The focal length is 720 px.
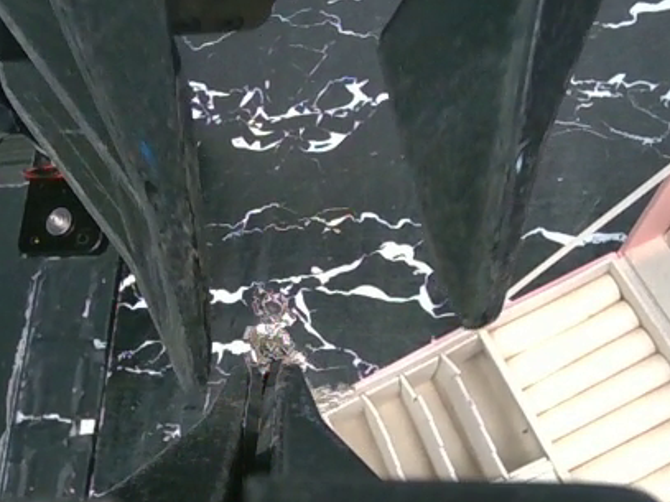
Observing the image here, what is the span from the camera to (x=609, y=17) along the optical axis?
435 mm

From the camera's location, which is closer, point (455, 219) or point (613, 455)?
point (455, 219)

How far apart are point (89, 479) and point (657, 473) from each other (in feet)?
1.060

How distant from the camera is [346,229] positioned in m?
0.438

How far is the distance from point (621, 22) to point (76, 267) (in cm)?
37.9

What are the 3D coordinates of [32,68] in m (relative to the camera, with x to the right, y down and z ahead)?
(-0.059, -0.035, 0.138)

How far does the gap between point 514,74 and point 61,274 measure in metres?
0.423

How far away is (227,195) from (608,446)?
10.97 inches

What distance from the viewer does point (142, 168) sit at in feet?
0.355

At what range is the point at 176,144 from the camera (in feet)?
0.359

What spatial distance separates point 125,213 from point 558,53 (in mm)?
83

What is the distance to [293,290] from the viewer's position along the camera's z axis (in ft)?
1.426

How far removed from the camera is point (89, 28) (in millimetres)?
98

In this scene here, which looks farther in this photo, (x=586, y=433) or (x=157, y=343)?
(x=157, y=343)

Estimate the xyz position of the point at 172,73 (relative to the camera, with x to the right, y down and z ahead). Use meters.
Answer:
(-0.024, -0.026, 0.106)

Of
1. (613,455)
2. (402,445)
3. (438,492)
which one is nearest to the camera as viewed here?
(438,492)

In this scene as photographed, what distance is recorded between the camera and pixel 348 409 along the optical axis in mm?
322

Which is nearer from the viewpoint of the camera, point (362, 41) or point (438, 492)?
point (438, 492)

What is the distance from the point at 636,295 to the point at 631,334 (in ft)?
0.057

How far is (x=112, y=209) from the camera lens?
13.8 cm

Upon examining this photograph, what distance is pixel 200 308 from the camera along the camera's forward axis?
0.122m

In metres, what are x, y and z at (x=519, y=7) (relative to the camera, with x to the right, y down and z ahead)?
(0.031, -0.041, 0.125)

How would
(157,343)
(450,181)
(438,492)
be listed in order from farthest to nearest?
(157,343) > (450,181) > (438,492)
